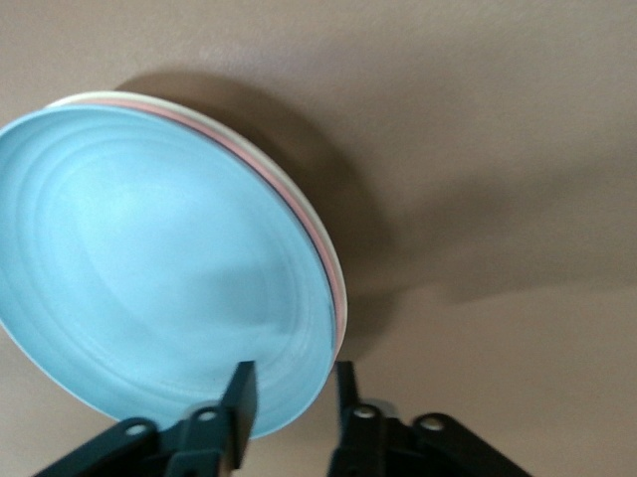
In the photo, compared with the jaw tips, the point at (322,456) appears lower.
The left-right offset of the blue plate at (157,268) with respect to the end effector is 3 inches to the left.
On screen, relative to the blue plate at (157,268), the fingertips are lower.
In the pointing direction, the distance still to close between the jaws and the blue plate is 2 inches.
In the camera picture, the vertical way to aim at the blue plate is up.
